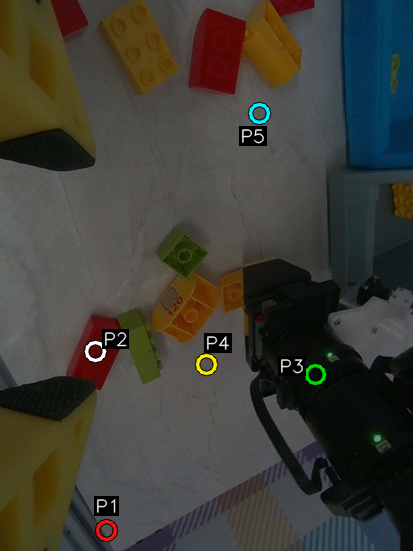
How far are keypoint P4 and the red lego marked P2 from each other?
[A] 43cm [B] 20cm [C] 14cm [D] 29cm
C
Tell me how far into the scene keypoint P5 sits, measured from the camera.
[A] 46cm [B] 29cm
B
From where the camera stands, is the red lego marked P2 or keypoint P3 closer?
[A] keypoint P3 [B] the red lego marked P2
A
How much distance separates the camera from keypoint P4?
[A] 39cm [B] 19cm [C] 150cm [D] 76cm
A
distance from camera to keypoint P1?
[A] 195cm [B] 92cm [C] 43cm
C
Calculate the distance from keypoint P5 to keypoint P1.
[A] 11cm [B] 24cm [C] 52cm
C
